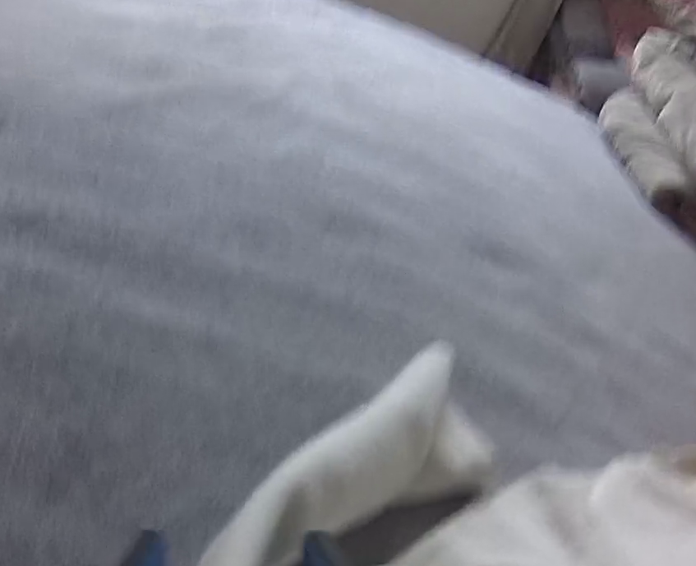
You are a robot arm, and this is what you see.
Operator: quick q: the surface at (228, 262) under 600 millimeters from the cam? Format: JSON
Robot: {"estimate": true}
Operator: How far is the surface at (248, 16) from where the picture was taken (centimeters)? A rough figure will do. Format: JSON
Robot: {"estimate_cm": 94}
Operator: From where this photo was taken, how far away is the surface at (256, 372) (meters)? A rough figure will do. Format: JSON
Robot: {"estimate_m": 0.28}
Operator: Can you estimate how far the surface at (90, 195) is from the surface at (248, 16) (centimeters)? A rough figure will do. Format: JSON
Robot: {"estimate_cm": 71}
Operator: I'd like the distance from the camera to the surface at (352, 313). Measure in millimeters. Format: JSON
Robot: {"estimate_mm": 346}
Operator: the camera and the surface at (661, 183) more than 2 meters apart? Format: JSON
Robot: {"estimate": false}
